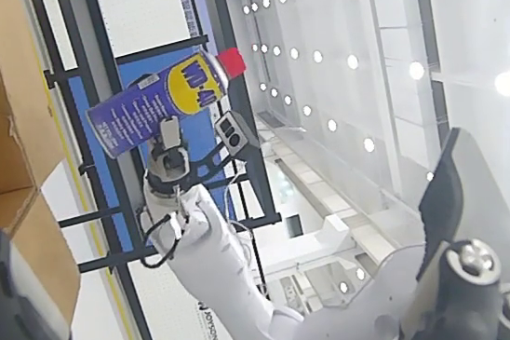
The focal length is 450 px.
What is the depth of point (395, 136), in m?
6.298
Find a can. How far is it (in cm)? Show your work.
Pixel: (190, 85)
Endpoints: (96, 136), (240, 55)
Size in pixels = sqrt((240 - 96)^2 + (136 - 55)^2) = 165 px
Actual size: about 19.5 cm
Distance from the camera = focal length * actual size / size in pixels = 450 * 19.5 / 165 = 53.2 cm
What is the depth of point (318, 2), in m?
7.039
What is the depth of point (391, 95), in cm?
628.3
